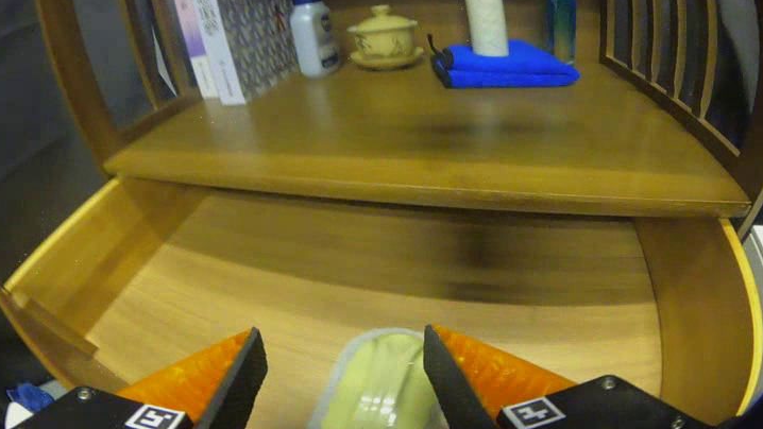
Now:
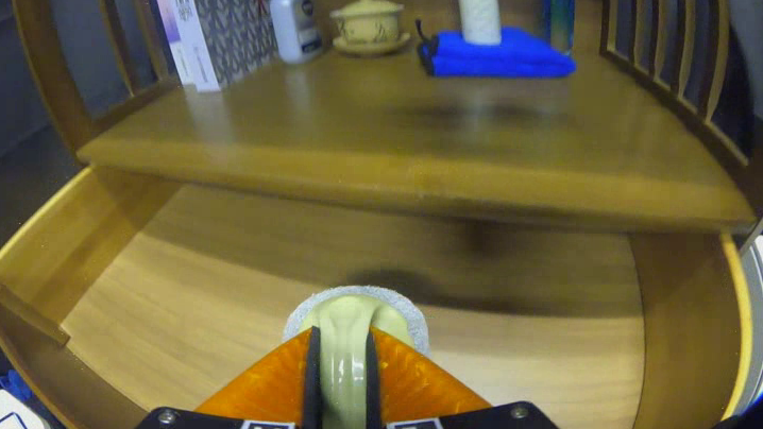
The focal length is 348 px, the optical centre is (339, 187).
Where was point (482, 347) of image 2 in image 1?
[509, 336]
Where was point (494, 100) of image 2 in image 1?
[505, 108]
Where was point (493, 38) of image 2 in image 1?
[501, 51]
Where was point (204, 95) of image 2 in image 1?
[229, 107]
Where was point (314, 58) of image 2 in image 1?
[333, 72]
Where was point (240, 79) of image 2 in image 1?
[263, 92]
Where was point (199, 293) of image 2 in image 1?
[232, 298]
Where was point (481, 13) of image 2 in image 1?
[490, 27]
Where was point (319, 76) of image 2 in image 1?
[339, 89]
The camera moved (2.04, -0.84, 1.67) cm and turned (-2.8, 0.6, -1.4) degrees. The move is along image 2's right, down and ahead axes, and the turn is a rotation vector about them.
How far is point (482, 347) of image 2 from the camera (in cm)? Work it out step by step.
Match in image 1: (509, 336)
Lens distortion: too large to triangulate
Depth by eye ≈ 19.5 cm
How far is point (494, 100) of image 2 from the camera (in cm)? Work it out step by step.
Match in image 1: (505, 108)
Lens distortion: too large to triangulate
Depth by eye ≈ 23.7 cm
